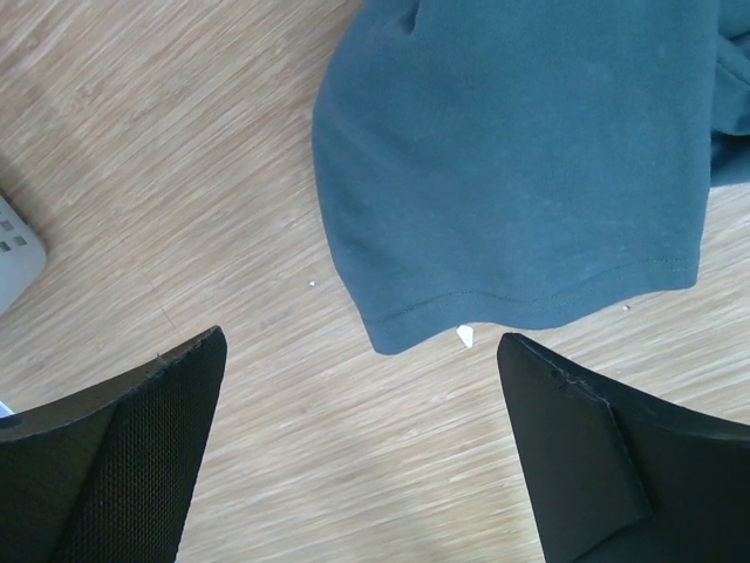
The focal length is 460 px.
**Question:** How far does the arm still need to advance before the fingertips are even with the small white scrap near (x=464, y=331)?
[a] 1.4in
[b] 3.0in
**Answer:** b

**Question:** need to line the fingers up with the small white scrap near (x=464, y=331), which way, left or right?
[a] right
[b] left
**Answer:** a

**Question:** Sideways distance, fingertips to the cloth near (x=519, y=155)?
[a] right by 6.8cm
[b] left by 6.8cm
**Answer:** a

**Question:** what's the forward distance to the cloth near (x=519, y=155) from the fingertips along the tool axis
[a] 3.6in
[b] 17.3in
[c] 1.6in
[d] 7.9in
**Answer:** a

